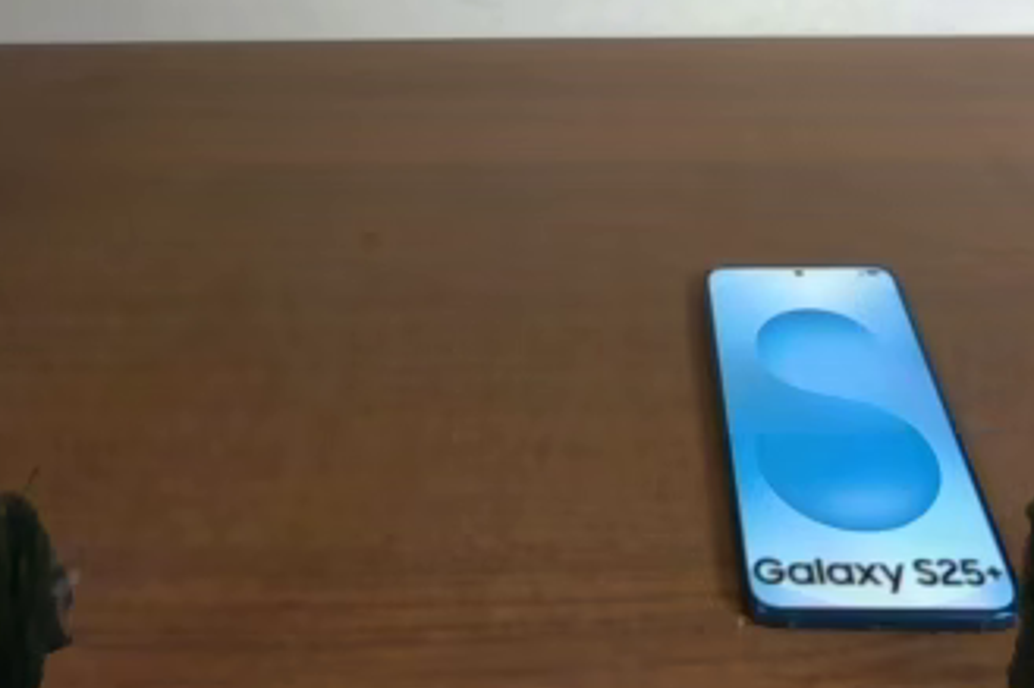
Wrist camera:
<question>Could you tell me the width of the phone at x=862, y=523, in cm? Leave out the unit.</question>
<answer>7.4</answer>
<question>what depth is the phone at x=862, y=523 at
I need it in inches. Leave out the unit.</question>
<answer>11.8</answer>
